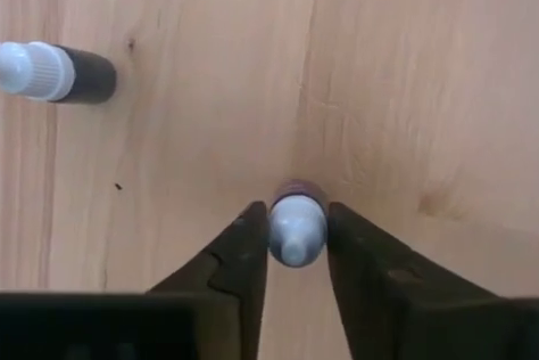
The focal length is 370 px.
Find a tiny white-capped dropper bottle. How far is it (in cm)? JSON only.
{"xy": [39, 70], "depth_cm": 10.3}
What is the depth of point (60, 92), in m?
0.113
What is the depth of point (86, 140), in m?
0.146
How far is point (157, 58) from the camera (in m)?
0.137
